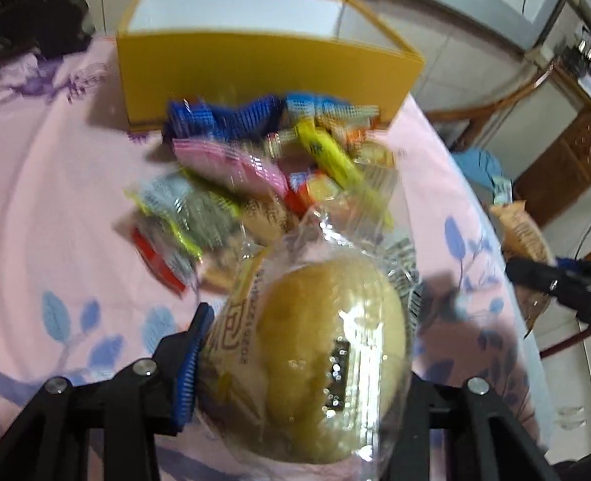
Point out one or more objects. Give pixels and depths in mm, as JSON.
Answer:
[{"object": "pink tablecloth", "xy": [16, 238], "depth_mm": 195}, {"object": "wrapped bread bun", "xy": [326, 364], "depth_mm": 64}, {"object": "open yellow box", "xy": [261, 58], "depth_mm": 250}]

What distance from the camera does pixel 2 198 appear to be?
0.206 m

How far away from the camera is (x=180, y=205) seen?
0.210 meters

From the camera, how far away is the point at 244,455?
69mm

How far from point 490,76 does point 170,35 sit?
0.984 meters

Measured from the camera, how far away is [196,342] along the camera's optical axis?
0.299 feet

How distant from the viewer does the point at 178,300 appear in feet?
0.715

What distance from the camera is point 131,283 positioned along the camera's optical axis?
0.214 metres

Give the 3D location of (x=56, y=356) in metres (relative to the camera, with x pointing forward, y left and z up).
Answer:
(0.167, 0.177, -0.090)

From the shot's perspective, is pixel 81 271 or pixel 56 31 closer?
pixel 81 271

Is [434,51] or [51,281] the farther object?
[434,51]

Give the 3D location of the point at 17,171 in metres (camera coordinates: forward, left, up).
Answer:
(0.223, 0.298, 0.073)

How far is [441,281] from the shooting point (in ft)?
0.946

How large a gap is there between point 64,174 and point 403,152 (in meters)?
0.404

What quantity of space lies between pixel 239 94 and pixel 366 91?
0.146 m

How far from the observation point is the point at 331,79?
29.1 cm

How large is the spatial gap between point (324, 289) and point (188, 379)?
0.047m

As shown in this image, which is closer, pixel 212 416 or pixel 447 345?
pixel 212 416
